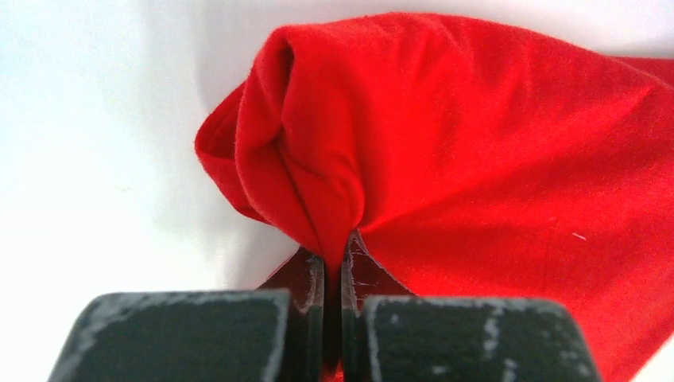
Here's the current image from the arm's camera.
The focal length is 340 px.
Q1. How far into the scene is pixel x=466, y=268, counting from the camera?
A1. Around 6 inches.

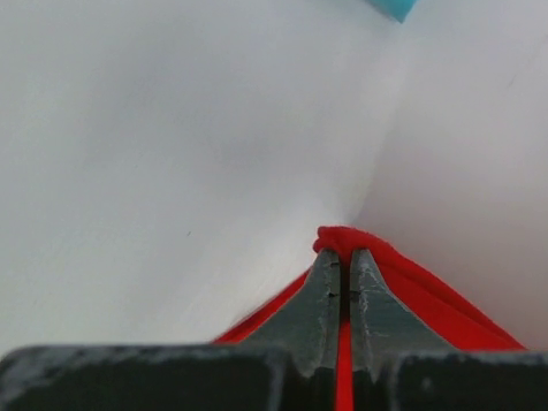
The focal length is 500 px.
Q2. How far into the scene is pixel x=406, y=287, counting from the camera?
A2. Around 11 inches.

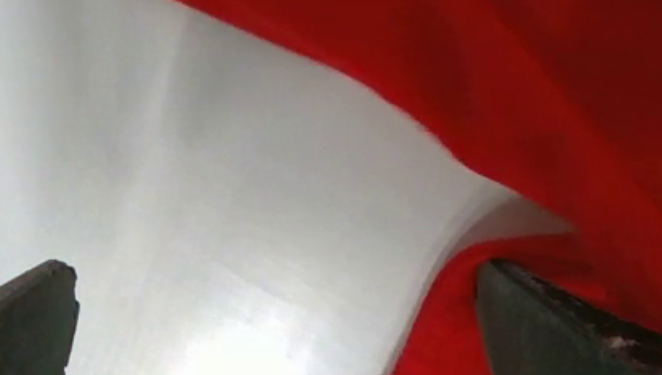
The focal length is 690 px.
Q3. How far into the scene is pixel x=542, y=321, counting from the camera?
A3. Around 5 inches.

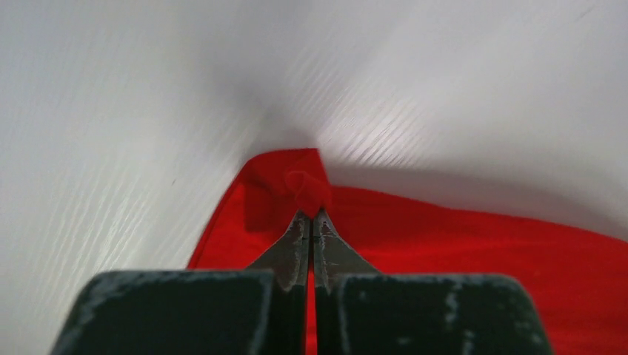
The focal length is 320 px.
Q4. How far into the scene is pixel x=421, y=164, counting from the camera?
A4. Around 7 inches.

